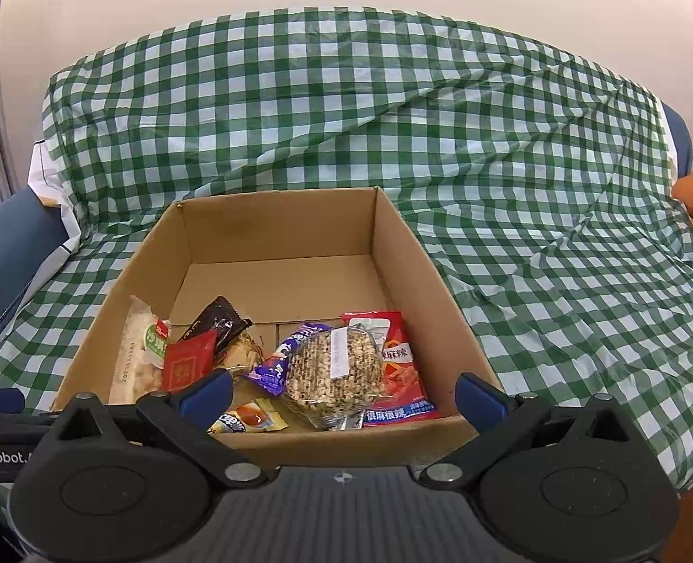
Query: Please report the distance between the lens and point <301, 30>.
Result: Approx. 537 mm.
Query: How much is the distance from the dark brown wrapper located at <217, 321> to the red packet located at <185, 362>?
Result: Approx. 52 mm.
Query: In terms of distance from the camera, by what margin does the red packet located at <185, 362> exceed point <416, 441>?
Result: Approx. 84 mm.
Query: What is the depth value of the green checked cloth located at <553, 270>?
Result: Approx. 523 mm.
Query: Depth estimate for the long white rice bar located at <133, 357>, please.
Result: Approx. 234 mm.
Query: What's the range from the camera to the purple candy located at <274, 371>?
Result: Approx. 273 mm.
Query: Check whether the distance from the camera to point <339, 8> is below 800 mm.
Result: Yes.
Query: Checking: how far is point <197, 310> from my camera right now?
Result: Approx. 389 mm.
